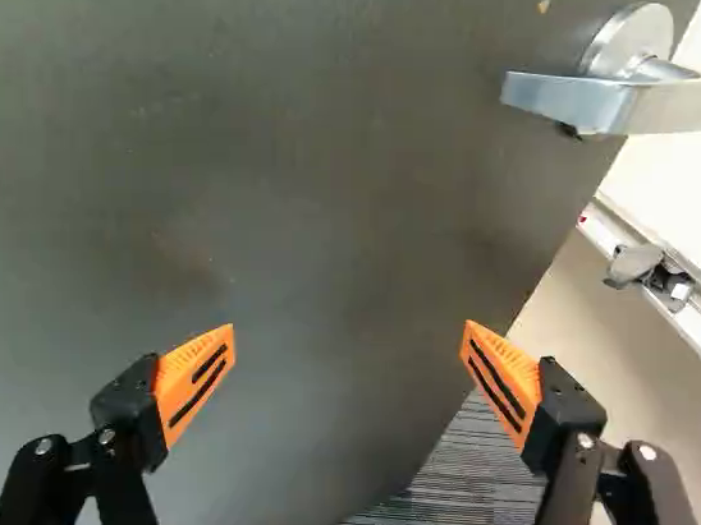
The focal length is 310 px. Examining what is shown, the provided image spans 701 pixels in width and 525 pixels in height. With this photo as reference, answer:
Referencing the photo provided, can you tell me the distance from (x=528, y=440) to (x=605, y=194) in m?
0.88

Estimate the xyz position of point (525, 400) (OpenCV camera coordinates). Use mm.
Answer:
(70, 55, 125)

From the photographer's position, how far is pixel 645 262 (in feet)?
1.88

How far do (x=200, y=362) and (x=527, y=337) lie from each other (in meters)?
1.27

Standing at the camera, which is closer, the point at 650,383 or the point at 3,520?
the point at 3,520

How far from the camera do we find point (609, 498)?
10.8cm

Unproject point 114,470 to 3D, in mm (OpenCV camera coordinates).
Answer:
(-73, 65, 91)

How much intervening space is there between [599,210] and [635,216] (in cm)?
9.3

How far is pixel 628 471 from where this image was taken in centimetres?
10.2

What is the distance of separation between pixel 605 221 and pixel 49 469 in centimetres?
95.6

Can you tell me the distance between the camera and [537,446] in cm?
11.8

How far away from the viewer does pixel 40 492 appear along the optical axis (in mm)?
84

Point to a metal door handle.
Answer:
[618,97]

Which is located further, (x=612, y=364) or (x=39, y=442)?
(x=612, y=364)

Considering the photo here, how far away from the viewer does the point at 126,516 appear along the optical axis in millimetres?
80

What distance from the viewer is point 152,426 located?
114 millimetres

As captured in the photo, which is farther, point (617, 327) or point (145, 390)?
point (617, 327)

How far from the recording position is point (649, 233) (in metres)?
0.63
